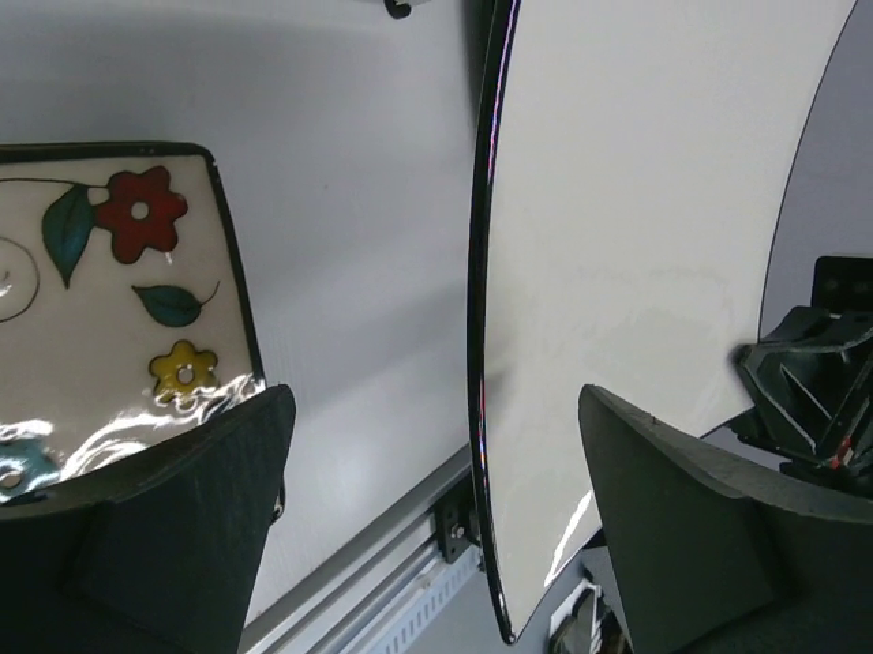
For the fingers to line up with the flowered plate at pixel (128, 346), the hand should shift 5.5 inches to the left.
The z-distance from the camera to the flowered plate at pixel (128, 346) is 9.5 inches.
